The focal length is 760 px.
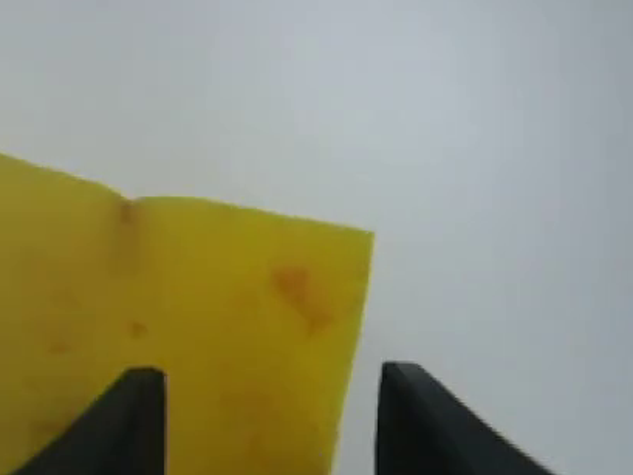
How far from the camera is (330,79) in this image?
9.17 inches

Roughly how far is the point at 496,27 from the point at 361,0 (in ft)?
0.14

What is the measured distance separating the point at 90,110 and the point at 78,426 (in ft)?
0.47

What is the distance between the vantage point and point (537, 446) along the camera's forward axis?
219 millimetres

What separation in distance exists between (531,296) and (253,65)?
10.7 centimetres

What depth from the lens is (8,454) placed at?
0.15 metres

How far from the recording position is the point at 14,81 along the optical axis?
0.21 meters

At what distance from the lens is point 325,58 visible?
0.768 feet

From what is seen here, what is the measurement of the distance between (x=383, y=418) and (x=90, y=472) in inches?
1.93

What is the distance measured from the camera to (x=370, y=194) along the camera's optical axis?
0.23m

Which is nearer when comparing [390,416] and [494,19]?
[390,416]

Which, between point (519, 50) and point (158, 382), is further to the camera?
point (519, 50)

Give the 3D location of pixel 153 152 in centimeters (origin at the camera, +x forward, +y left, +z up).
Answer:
(21.8, 4.7, 2.5)

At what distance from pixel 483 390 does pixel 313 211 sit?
0.231 feet

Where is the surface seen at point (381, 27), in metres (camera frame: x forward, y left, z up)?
(0.240, -0.020, 0.065)

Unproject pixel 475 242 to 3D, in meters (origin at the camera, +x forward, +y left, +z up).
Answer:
(0.230, -0.047, -0.001)

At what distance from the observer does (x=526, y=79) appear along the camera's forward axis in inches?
9.61

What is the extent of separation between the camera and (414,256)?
225mm

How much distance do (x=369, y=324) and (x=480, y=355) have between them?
3.3 cm

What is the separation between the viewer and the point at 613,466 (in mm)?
221

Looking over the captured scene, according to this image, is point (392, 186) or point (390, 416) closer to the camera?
point (390, 416)
